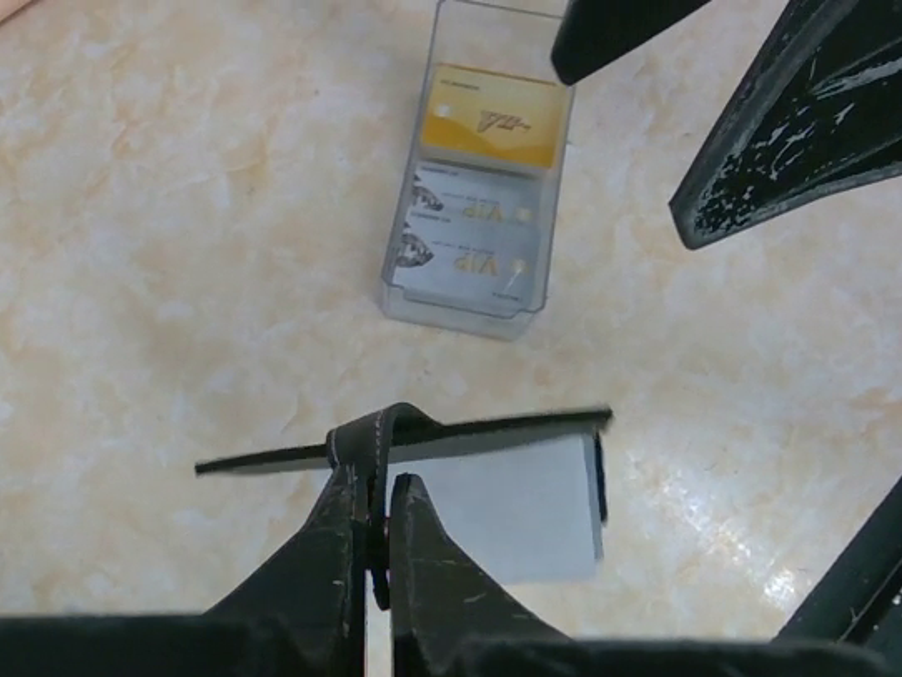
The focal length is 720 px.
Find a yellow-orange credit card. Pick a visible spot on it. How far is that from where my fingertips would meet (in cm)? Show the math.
Where the fingertips would meet: pixel (377, 492), depth ~ 14.9 cm
Yellow-orange credit card: pixel (496, 112), depth ~ 46.3 cm
Ahead = object depth - fingertip depth = 46.3 - 14.9 = 31.4 cm
Right of the fingertips ~ 7.7 cm
Down from the fingertips ~ -20.5 cm
Distance = sqrt(ahead**2 + right**2 + down**2) = sqrt(31.4**2 + 7.7**2 + (-20.5)**2) = 38.3 cm
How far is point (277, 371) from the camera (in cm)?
46.3
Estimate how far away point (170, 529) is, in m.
0.441
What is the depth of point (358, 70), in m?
0.508
